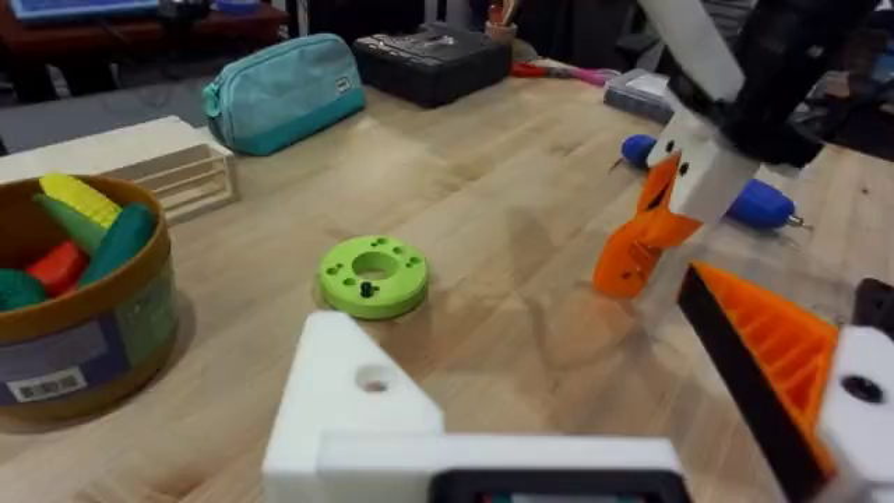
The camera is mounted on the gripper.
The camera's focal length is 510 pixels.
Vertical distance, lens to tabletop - 0.287 m
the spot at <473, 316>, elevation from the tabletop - 0.000 m
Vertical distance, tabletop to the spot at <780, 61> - 0.216 m
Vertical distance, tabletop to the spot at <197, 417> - 0.000 m
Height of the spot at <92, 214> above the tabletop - 0.094 m
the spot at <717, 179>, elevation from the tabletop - 0.141 m
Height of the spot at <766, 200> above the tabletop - 0.036 m
